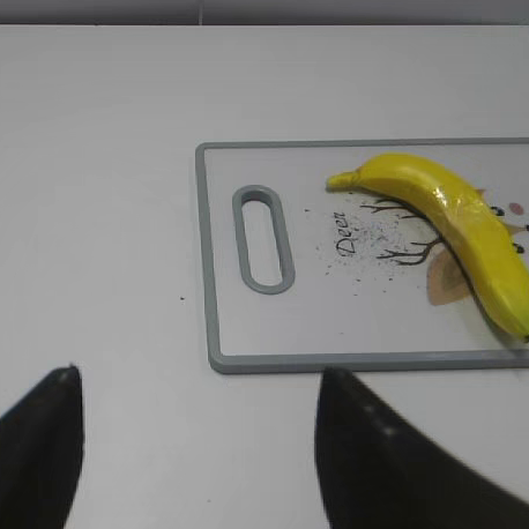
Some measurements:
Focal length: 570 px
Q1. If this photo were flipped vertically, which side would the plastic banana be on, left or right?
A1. right

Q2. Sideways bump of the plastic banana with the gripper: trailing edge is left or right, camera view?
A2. left

